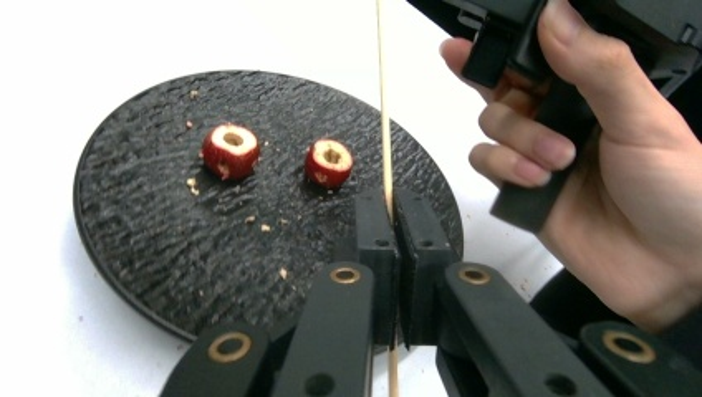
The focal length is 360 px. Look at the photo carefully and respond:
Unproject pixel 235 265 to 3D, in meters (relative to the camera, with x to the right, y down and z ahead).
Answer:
(-0.053, 0.032, 0.167)

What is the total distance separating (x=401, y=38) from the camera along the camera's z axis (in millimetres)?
468

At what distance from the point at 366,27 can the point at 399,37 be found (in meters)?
0.047

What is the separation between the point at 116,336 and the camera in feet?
0.469

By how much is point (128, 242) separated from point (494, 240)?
22.7 cm

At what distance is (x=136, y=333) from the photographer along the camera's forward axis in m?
0.146

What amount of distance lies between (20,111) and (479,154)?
24.8cm

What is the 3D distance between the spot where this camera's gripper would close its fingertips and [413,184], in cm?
13.6

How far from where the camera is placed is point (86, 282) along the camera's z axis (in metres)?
0.152

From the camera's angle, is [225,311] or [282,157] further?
[282,157]

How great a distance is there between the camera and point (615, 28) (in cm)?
13.1

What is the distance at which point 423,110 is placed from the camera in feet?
1.168

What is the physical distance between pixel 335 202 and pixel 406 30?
14.63 inches

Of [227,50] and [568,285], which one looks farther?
[227,50]

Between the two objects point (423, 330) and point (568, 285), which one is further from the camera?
point (568, 285)

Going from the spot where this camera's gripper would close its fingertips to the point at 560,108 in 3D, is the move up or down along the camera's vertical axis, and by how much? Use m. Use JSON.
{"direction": "up", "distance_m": 0.047}

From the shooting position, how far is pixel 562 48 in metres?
0.129

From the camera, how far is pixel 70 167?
0.608ft

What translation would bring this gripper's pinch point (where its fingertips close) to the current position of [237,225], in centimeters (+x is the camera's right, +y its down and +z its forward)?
(-6.8, 0.8, 7.1)

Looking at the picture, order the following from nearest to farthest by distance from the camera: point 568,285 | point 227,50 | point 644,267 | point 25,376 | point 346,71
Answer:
point 25,376
point 644,267
point 568,285
point 227,50
point 346,71

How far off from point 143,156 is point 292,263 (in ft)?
0.314

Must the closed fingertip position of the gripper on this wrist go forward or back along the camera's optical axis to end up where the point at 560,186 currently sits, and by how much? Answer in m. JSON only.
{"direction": "forward", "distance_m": 0.048}

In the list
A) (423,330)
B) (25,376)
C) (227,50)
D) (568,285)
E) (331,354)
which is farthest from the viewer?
(227,50)

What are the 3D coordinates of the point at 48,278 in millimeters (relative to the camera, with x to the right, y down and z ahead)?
(-126, 34, 148)

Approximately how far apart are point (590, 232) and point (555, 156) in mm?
41

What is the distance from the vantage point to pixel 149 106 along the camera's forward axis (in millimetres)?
204

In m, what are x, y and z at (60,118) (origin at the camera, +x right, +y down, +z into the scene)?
(-0.166, -0.046, 0.204)
